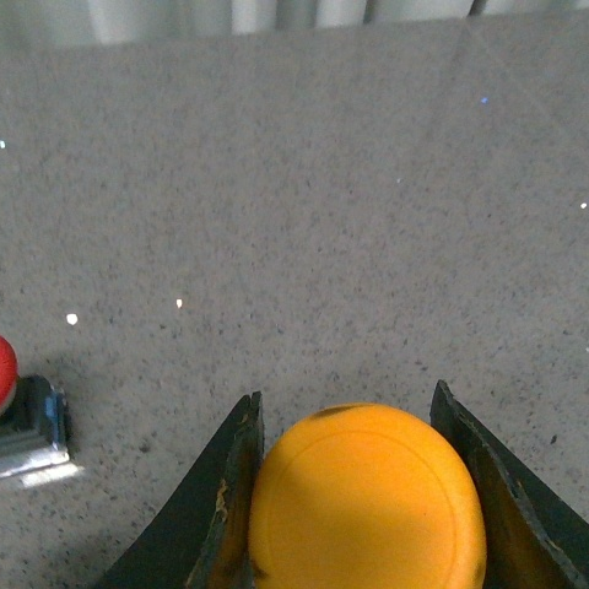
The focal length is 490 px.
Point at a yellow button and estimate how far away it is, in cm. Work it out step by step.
Position in the image: (366, 503)
Opposite edges: (253, 496), (476, 496)
Size in pixels = 476 - 253 = 223 px
Physical size: about 3.5 cm
Depth = focal length * physical size / size in pixels = 490 * 3.5 / 223 = 7.7 cm
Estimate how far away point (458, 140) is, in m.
0.37
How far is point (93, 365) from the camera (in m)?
0.24
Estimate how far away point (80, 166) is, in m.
0.32
